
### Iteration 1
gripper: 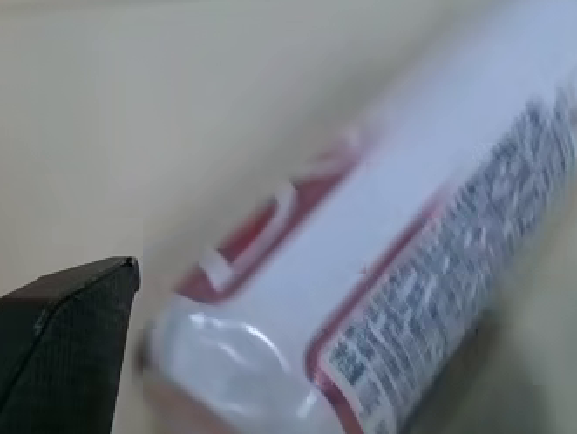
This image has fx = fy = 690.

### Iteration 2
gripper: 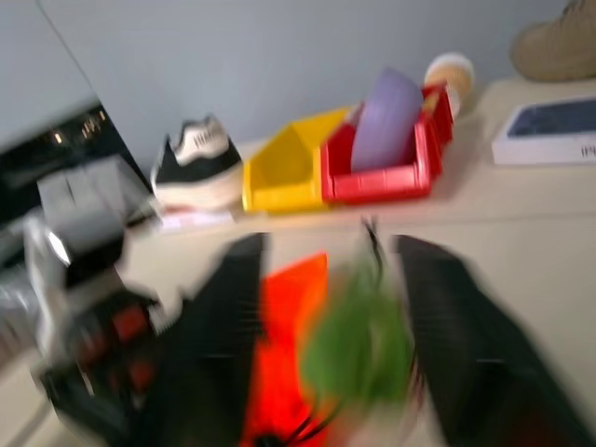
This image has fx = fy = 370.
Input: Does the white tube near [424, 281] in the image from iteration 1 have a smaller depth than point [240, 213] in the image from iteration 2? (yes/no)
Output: yes
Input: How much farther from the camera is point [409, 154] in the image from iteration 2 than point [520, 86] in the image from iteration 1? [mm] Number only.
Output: 271
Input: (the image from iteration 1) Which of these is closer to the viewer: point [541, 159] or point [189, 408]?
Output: point [189, 408]
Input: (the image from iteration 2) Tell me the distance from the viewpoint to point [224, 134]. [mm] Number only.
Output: 500
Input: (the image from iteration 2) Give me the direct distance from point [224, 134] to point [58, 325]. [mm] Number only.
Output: 341
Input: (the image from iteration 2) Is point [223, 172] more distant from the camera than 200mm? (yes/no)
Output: yes
